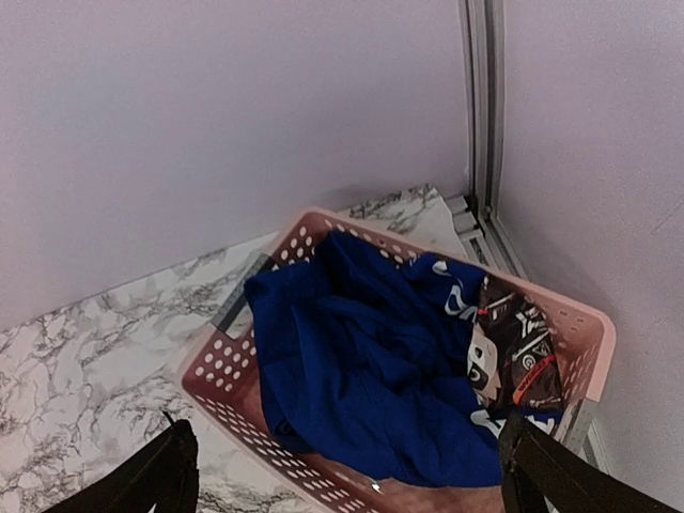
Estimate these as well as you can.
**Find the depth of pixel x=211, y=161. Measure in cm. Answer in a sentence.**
That's 35.4cm.

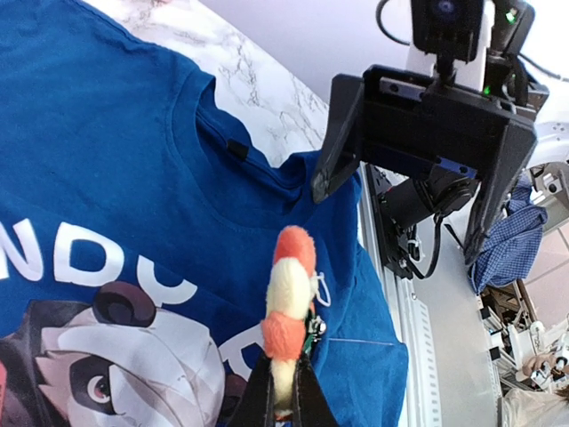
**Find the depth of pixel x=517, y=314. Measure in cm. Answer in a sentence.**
That's 220.5cm.

